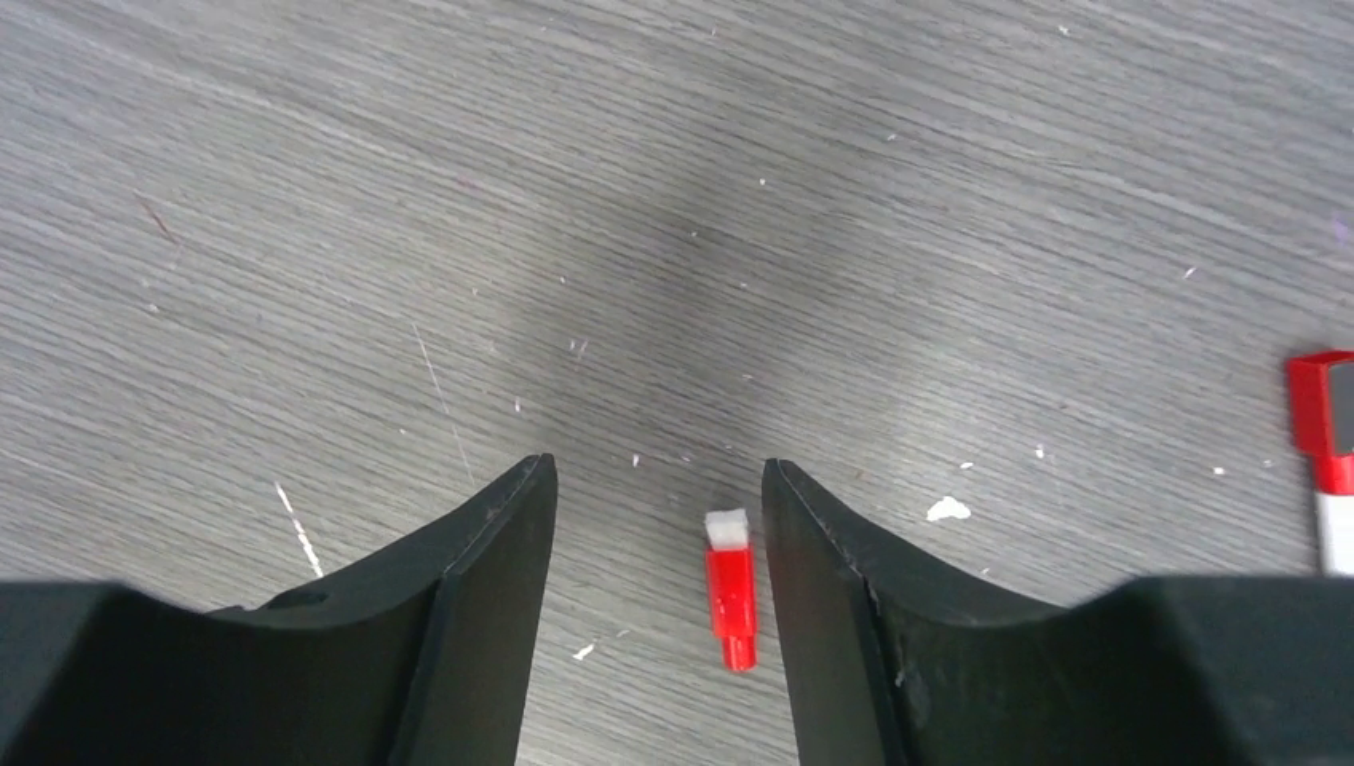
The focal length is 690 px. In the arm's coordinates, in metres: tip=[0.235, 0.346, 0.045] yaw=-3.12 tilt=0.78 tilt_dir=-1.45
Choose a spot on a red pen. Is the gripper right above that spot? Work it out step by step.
Red pen: pixel (725, 522)
Spot straight below the gripper: (669, 447)
Gap right in the image ≈ 0.015 m
Gap up in the image ≈ -0.017 m
Image right, in the arm's axes = (cos(yaw), sin(yaw)) = (cos(-3.12), sin(-3.12)) = (-1.000, -0.022)
Image up, in the arm's axes = (-sin(yaw), cos(yaw)) = (0.022, -1.000)
Move = gap right × image right + gap up × image up = 0.015 × (-1.000, -0.022) + (-0.017) × (0.022, -1.000) = (-0.015, 0.017) m
New position = tip + move = (0.235, 0.346) + (-0.015, 0.017) = (0.220, 0.363) m
Length of the move = √((-0.015)² + 0.017²) = 0.023 m
Lined up (within 0.02 m)? 0.023 ≥ 0.02, so no
